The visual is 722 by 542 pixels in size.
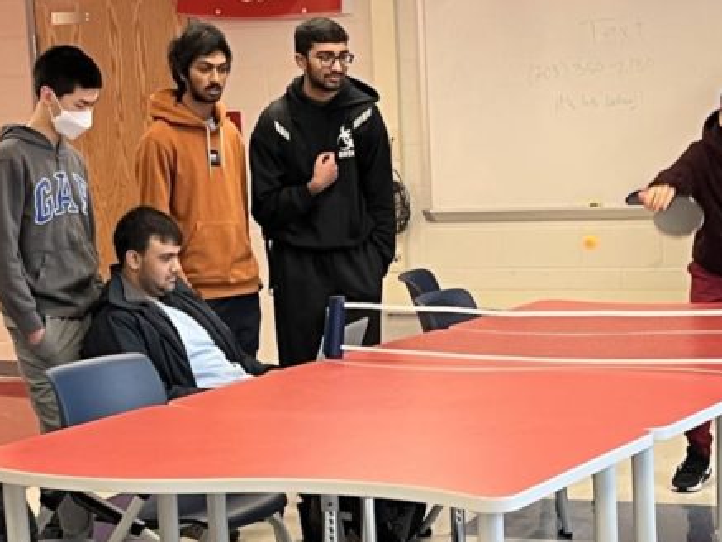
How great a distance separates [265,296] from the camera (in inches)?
315

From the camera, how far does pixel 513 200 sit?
291 inches

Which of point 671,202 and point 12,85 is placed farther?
point 12,85

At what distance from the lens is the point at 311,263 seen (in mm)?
4955

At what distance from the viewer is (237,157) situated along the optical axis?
5.13 m

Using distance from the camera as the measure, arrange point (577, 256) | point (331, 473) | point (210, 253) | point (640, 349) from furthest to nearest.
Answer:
1. point (577, 256)
2. point (210, 253)
3. point (640, 349)
4. point (331, 473)

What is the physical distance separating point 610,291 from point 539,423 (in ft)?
13.6

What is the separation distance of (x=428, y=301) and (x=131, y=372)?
1.44 m

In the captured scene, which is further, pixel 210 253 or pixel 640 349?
pixel 210 253

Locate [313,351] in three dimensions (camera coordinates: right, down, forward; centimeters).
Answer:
(-15, 26, 498)

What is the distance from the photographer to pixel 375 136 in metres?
5.00

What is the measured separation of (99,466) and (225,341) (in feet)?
5.20

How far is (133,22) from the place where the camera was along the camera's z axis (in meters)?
8.12

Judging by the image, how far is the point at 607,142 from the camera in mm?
7175

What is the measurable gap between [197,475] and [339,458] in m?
0.27

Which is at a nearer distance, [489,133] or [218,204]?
[218,204]

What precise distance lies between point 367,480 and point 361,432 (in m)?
0.45

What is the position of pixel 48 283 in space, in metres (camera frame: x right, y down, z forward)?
(-0.91, 0.04, 4.53)

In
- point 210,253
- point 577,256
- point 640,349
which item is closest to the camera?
point 640,349

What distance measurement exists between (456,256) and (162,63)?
1.90 m

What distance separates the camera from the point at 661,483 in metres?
5.77

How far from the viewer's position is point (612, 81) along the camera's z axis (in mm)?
7112

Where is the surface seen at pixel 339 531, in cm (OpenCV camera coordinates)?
(-6, 75, 443)
